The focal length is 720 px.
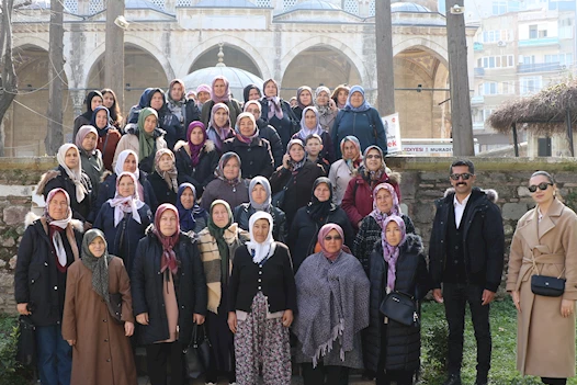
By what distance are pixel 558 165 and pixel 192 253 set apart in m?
5.62

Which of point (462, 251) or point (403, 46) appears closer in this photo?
point (462, 251)

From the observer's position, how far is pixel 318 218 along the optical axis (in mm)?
6275

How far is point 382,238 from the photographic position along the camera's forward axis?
18.4ft

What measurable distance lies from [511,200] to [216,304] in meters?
4.95

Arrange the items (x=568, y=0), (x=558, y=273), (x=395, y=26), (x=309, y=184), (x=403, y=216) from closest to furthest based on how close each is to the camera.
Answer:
(x=558, y=273) → (x=403, y=216) → (x=309, y=184) → (x=395, y=26) → (x=568, y=0)

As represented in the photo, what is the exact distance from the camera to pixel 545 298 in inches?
190

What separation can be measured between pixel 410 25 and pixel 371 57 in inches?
89.0

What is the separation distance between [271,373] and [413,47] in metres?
24.9

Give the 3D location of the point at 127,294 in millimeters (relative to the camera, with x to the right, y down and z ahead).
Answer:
(-1242, 789, 5518)

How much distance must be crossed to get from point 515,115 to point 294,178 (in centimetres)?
760

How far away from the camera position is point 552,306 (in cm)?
481

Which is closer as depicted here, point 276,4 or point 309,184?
point 309,184

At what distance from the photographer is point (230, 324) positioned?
551 cm

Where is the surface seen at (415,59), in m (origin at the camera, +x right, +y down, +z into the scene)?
(5.30, -5.57, 30.85)

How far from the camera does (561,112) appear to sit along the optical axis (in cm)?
1298

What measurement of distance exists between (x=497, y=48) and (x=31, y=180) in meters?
57.4

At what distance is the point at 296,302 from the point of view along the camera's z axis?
5.58 m

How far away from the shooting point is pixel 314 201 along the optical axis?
632 cm

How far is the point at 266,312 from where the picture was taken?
5.50 meters

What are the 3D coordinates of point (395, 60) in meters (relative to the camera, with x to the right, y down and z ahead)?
(4.44, -5.49, 30.59)

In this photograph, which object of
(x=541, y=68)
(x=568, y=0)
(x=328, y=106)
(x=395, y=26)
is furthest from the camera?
(x=568, y=0)

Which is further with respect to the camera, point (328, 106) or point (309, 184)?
point (328, 106)
